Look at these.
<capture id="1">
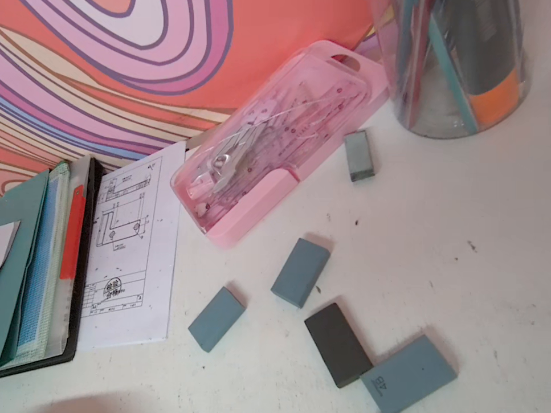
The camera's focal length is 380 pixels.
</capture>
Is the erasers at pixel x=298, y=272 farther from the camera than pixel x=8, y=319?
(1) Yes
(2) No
(2) No
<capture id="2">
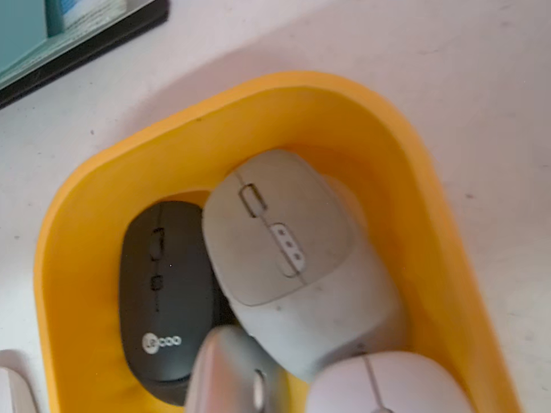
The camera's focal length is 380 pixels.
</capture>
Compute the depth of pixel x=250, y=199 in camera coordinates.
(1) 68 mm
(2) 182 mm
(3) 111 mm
(2) 182 mm
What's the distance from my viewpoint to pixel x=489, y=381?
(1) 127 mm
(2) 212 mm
(1) 127 mm
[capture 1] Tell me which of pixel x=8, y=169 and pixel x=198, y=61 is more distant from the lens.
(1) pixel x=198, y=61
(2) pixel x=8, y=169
(2) pixel x=8, y=169
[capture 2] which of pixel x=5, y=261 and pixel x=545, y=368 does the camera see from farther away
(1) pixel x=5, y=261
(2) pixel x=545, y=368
(1) pixel x=5, y=261
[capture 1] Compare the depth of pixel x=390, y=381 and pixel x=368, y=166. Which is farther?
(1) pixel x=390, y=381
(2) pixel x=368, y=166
(2) pixel x=368, y=166
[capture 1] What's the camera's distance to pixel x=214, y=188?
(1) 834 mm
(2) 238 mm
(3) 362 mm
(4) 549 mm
(3) 362 mm
